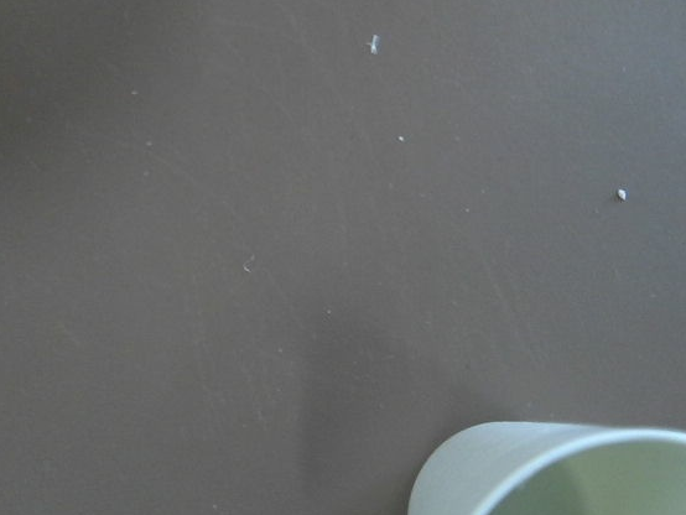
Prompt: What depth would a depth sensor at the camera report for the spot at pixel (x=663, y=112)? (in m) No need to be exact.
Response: 0.20 m

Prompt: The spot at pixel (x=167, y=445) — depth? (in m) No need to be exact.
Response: 0.18 m

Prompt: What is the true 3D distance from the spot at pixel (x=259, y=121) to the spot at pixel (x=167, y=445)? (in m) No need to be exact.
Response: 0.11 m

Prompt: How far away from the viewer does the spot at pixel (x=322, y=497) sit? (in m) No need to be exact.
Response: 0.18 m

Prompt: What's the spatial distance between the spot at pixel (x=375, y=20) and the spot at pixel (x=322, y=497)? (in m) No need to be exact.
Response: 0.16 m

